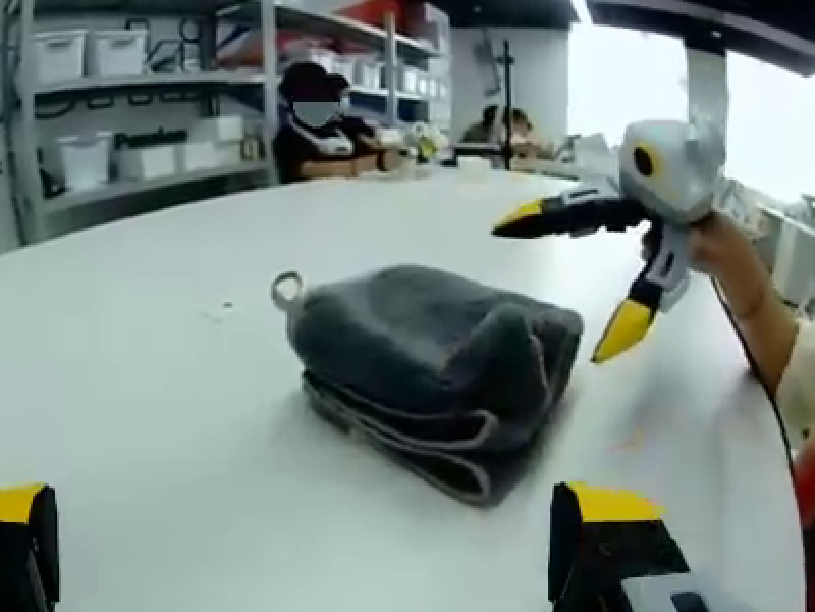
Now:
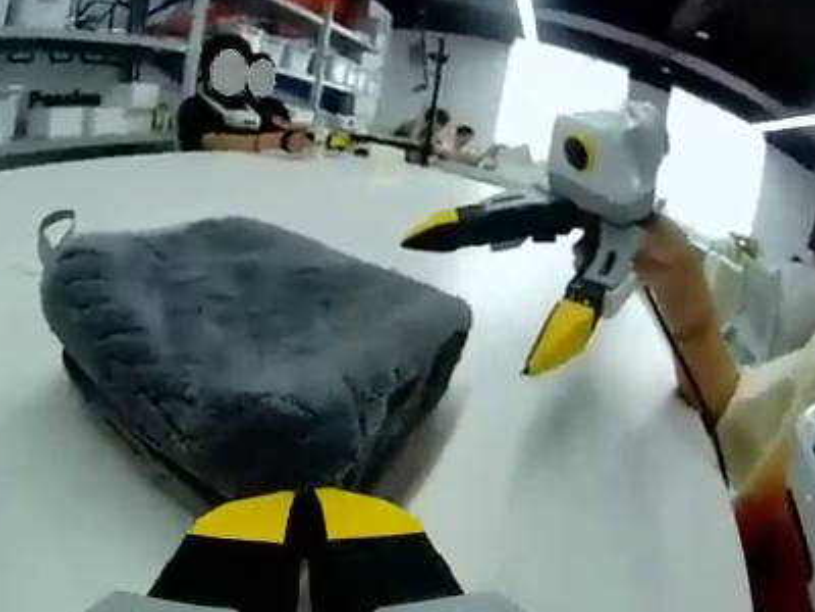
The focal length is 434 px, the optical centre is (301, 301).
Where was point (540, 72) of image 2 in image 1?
[601, 54]
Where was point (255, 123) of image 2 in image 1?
[348, 148]
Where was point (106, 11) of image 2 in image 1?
[176, 50]
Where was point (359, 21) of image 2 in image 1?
[418, 27]
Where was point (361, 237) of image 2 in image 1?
[480, 257]
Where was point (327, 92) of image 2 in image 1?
[401, 103]
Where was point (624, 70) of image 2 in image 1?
[678, 40]
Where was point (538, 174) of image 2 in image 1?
[612, 166]
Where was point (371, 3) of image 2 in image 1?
[427, 7]
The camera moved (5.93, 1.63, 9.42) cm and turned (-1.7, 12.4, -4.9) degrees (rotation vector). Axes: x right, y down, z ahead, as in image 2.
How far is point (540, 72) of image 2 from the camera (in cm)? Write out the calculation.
Match in image 1: (601, 54)
Lens distortion: too large to triangulate
Estimated depth ~ 468.4 cm
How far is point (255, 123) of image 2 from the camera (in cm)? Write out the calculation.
Match in image 1: (348, 148)
Lens distortion: too large to triangulate
Estimated depth ~ 157.6 cm
